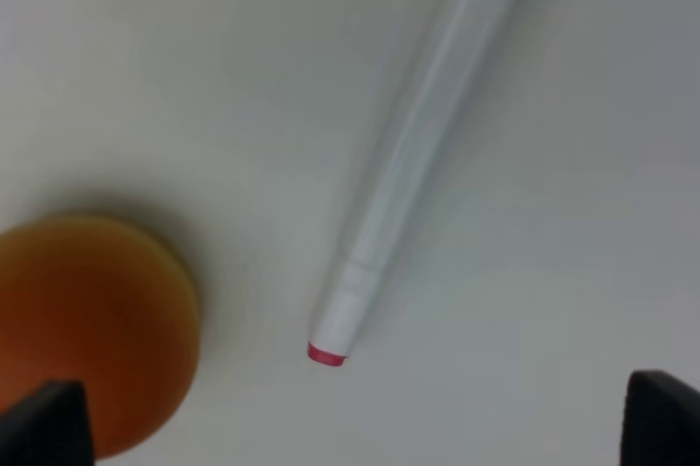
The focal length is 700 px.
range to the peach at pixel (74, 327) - 173 mm
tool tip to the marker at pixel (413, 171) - 101 mm
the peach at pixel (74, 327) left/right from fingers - 68 mm left
